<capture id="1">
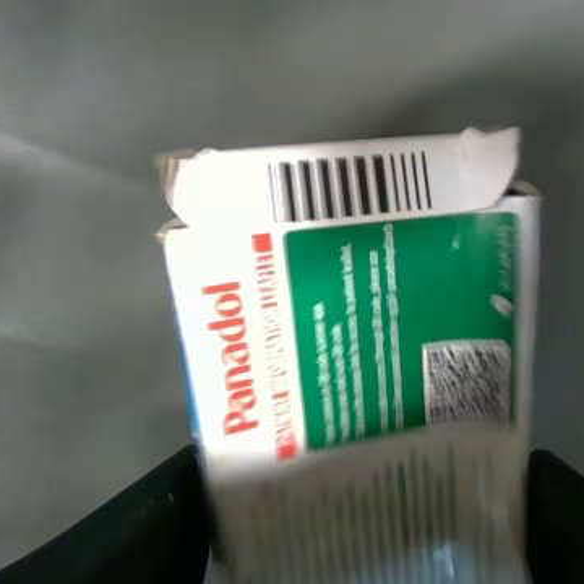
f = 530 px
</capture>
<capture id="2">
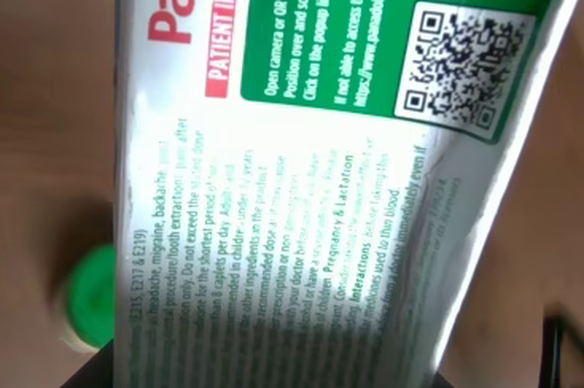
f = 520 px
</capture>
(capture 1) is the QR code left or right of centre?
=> right
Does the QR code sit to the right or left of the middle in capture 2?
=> right
